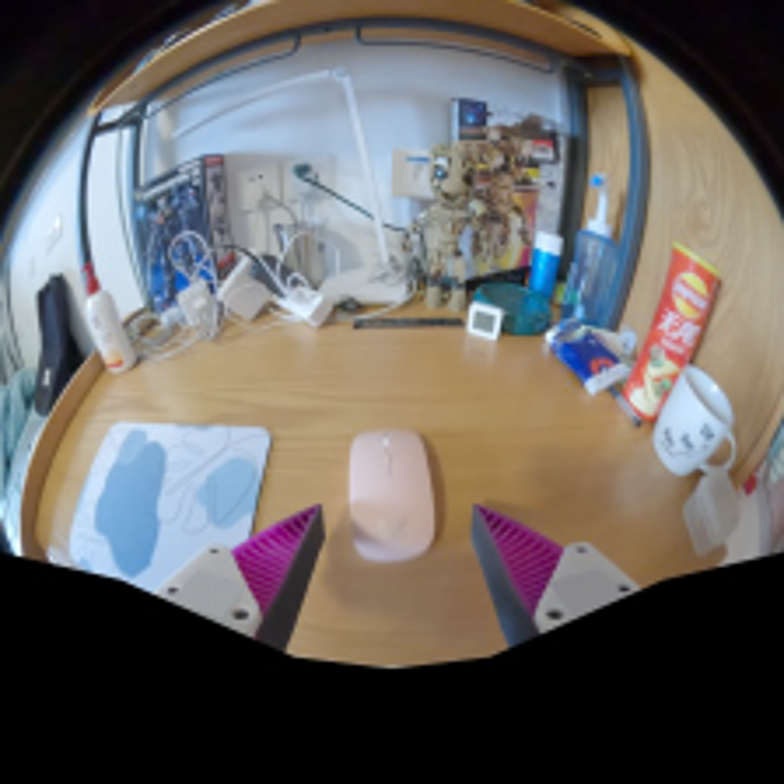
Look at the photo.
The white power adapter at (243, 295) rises 0.09 m from the table.
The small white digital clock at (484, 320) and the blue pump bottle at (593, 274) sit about 0.21 m from each other.
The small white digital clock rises 0.04 m from the table.
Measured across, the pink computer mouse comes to 0.06 m.
